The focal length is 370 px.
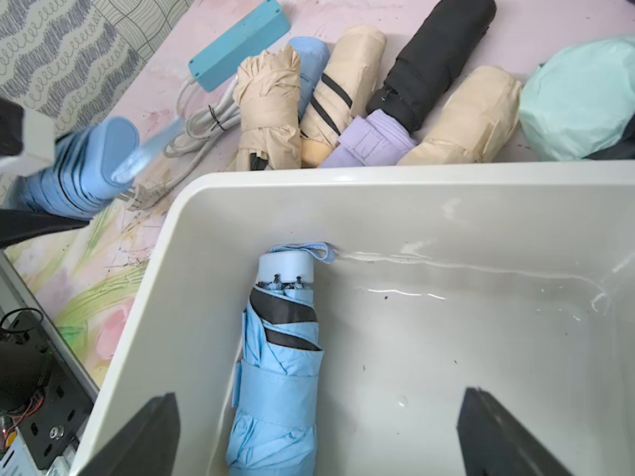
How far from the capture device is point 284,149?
0.364 meters

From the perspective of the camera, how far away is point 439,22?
36.7 cm

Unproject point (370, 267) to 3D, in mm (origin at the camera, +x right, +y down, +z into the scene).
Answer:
(47, 23, 337)

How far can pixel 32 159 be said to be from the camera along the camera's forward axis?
0.218 metres

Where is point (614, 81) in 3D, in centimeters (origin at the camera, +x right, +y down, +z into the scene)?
(20.0, -9.9, 24.5)

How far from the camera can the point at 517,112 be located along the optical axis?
300 mm

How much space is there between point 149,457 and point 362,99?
0.361m

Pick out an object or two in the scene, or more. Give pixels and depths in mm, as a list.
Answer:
- white storage box (421, 172): 198 mm
- folded light-blue umbrella (275, 394): 273 mm

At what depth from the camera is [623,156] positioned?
0.244 metres

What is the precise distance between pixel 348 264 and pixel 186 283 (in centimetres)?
14.9

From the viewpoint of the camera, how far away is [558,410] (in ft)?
0.853

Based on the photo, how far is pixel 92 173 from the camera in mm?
257

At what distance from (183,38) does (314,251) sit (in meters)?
0.538

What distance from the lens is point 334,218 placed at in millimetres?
258

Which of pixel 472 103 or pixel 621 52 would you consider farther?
pixel 472 103

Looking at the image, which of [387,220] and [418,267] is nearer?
[387,220]

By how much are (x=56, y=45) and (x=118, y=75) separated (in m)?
0.107

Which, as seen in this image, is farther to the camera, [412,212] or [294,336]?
[294,336]
